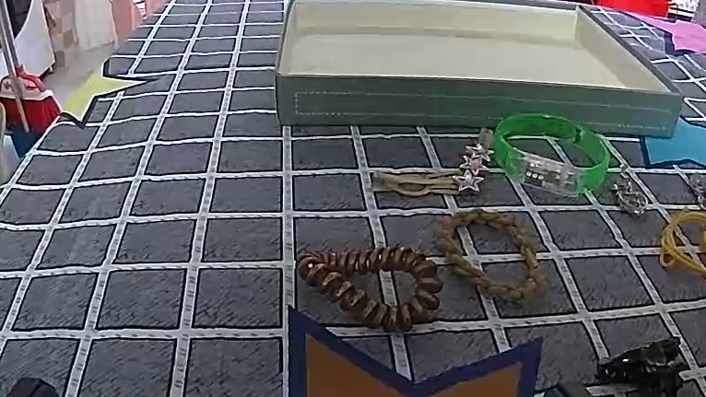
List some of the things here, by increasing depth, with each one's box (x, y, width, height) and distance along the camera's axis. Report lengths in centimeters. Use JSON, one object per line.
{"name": "brown braided bracelet", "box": [297, 246, 145, 87], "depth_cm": 22.8}
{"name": "brown braided bracelet", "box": [436, 210, 107, 92], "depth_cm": 25.9}

